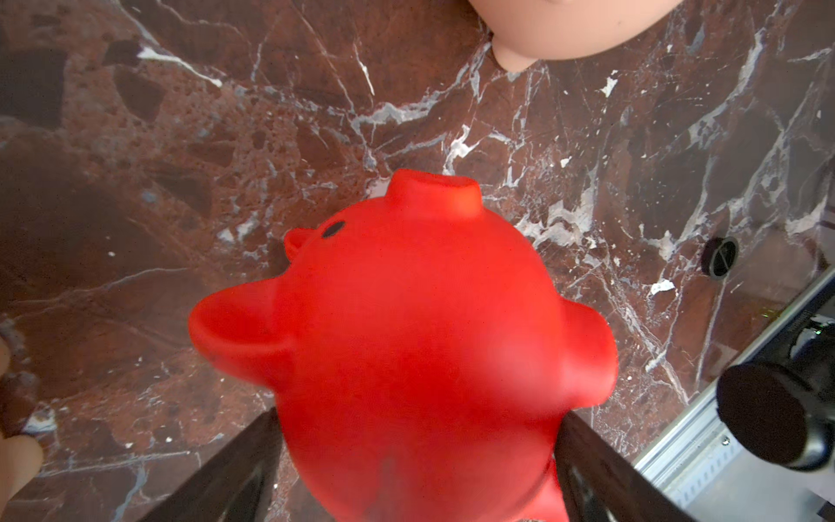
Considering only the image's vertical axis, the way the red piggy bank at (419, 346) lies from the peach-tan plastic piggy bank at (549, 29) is down.
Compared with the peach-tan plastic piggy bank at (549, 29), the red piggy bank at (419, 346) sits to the left in the photo.
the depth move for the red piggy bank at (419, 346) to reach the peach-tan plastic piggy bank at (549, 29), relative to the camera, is farther
